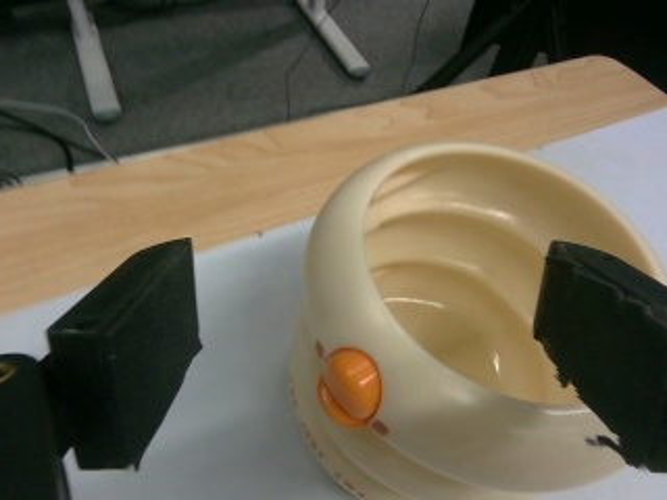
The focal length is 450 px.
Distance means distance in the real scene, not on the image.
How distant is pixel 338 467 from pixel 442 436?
62mm

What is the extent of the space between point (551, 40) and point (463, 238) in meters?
1.155

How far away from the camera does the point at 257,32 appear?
1.548m

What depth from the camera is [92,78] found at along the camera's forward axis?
124.2cm

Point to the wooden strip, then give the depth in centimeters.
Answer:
(199, 198), 27.0 centimeters

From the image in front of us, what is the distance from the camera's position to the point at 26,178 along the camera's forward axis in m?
1.069

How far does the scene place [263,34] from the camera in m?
1.542

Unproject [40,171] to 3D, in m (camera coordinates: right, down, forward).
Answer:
(-0.717, -0.191, 1.087)

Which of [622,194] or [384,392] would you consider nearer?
[384,392]

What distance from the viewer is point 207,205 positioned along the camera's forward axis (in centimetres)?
26.8

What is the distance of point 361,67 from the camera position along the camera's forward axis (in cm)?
146.0

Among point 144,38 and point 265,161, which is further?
point 144,38

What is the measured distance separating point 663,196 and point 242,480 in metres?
0.301

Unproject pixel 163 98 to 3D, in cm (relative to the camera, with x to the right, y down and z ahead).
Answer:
(-49.1, -43.6, 129.3)

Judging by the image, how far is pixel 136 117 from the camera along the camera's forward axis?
4.050 feet

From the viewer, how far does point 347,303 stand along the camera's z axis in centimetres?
10.5

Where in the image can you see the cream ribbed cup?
[467, 344]

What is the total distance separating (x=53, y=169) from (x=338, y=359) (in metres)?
1.230

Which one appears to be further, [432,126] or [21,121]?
[21,121]
